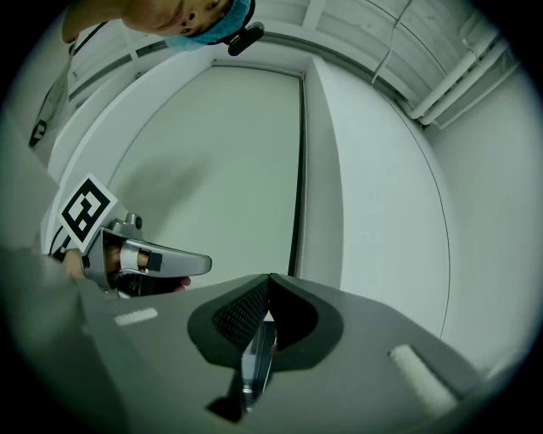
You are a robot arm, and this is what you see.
[request] how far the spot at pixel x=364, y=205 from the spot at pixel x=379, y=152
Measure in millimetres. Roughly is fine.
[reply] 224 mm
[request] how far the spot at pixel x=374, y=263 from the spot at pixel x=202, y=282
Measure in millimetres. Roughly is fine.
[reply] 416 mm
[request] how far the spot at pixel x=363, y=111 from the spot at pixel x=300, y=239
Measure in millimetres. Roughly is fine.
[reply] 553 mm
[request] the spot at pixel x=374, y=263 vs the spot at pixel x=202, y=282, which is further away
[reply] the spot at pixel x=202, y=282
[request] The spot at pixel x=300, y=239 — depth in millimetres? Roughly is fine.
[reply] 393 mm
[request] I'd like the distance from the camera to the spot at pixel x=379, y=152. Measure in millimetres. Roughly is fine.
[reply] 291 mm
[request] Distance from camera to the spot at pixel x=363, y=111 minus distance to the spot at pixel x=262, y=296: what is it in millimetres? Roughly is fine.
[reply] 265 mm
